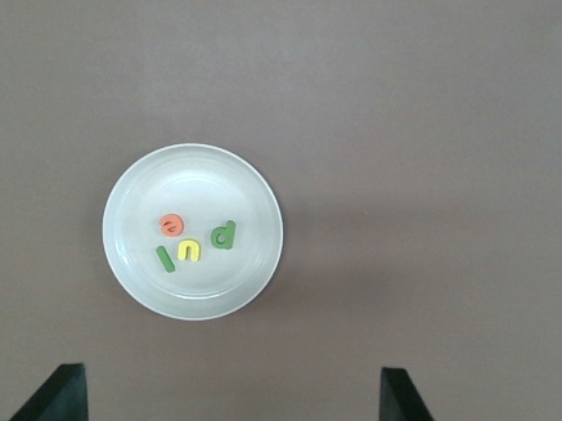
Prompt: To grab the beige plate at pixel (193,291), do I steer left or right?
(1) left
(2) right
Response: 1

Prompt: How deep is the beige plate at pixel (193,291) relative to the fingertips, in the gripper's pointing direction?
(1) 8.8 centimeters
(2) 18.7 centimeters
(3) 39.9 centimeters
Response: 3

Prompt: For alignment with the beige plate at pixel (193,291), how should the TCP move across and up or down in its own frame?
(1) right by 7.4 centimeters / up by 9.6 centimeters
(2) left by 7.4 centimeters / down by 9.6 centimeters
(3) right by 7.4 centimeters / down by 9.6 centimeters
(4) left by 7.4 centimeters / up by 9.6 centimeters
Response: 2

